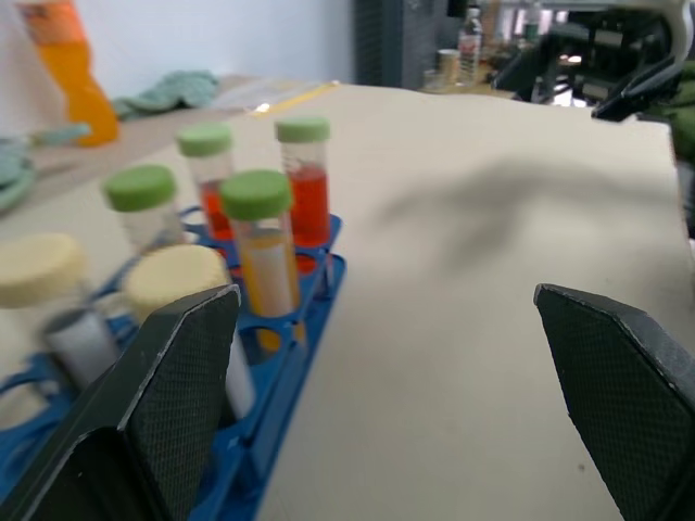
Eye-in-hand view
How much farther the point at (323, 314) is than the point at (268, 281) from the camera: 8.8 cm.
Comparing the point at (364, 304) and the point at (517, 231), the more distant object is the point at (517, 231).
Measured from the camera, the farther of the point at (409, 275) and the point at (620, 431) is the point at (409, 275).
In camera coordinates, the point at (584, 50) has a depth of 30.6 cm.
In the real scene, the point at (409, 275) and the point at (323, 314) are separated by 7.6 cm, point to point.
